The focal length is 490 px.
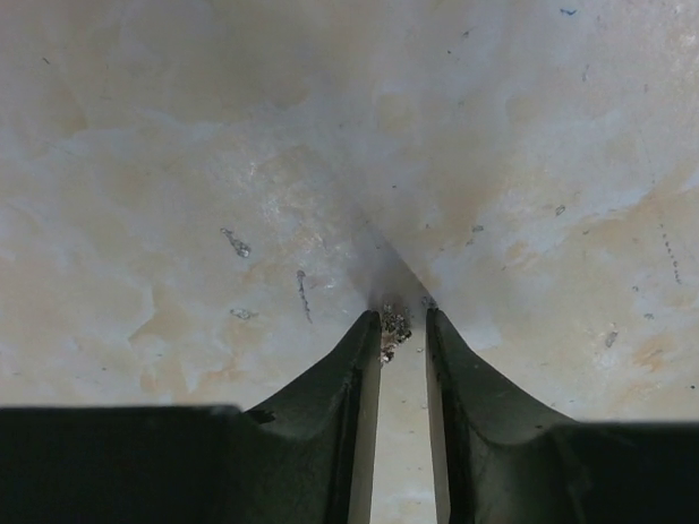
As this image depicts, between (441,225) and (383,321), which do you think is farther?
(383,321)

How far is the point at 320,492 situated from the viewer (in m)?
0.054

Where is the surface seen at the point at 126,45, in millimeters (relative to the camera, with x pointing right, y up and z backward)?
(-52, 50, -119)

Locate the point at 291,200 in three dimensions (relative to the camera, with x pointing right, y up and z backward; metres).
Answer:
(-0.015, 0.016, -0.134)

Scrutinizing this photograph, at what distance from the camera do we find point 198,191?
0.137 m

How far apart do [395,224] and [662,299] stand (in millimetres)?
81

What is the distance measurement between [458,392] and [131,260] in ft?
0.361

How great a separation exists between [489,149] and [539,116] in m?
0.014

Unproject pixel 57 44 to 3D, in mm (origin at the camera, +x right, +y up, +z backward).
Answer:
(-68, 51, -122)

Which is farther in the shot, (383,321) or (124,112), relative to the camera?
(383,321)

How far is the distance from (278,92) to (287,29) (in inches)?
0.56

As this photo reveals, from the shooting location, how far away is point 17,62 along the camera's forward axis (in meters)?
0.126

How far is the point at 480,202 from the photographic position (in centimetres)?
12.6

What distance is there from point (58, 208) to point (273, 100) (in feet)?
0.239

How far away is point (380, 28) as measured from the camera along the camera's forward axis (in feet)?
0.355

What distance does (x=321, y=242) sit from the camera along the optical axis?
0.459ft

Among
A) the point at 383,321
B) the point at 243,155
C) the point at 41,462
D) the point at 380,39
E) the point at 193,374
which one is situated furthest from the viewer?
the point at 193,374

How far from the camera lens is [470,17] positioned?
0.104 meters

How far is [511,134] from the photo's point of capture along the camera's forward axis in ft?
0.379

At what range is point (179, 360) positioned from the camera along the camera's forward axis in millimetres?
173

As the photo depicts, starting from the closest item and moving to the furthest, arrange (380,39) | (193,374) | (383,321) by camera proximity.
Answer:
(380,39), (383,321), (193,374)

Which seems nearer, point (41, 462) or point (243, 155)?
point (41, 462)

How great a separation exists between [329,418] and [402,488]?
0.143 m
